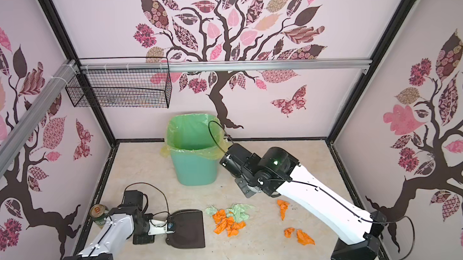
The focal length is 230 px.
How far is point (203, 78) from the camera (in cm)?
101.0
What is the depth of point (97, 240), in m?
0.504
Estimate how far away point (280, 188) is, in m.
0.468
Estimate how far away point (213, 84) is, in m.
1.040
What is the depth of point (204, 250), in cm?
86.9
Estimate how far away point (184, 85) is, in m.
1.040
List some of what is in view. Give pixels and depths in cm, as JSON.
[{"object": "large orange paper clump", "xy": [225, 223], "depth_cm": 92.1}, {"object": "small green paper scrap", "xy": [212, 209], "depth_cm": 95.6}, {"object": "black wire mesh basket", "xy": [148, 87], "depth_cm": 80.9}, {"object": "orange scrap", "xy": [302, 237], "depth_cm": 87.9}, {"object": "small orange scrap front", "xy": [287, 232], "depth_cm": 89.7}]
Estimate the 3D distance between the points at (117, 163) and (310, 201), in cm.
96.1
